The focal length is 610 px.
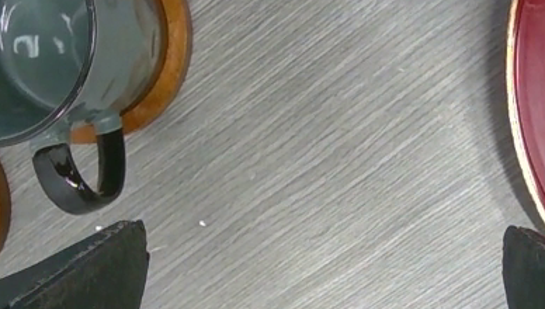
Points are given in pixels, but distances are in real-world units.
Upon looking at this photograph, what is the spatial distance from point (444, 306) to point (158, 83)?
0.185m

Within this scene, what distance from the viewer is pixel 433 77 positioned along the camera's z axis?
0.295 m

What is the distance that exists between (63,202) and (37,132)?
3.1cm

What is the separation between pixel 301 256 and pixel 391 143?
0.075 meters

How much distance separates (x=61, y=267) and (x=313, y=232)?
0.210 metres

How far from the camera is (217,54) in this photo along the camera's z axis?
30.9cm

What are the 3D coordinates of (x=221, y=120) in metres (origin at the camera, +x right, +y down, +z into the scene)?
(-0.025, -0.017, 0.313)

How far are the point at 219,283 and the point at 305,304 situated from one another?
47 millimetres

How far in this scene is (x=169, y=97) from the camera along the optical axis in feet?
1.010

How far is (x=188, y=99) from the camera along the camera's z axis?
0.314 m

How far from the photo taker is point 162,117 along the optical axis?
1.041ft

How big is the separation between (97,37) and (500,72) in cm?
18.7

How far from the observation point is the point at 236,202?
0.317 meters

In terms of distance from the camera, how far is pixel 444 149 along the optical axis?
0.299m

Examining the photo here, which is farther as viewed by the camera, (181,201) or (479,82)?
(181,201)

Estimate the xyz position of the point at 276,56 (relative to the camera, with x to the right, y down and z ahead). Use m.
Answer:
(0.003, -0.049, 0.305)

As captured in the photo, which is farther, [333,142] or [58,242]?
[58,242]

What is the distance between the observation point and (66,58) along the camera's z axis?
30.2 centimetres

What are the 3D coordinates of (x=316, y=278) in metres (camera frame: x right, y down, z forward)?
(0.024, 0.065, 0.317)

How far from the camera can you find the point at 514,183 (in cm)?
29.5

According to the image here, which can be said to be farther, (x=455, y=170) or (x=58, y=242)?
(x=58, y=242)
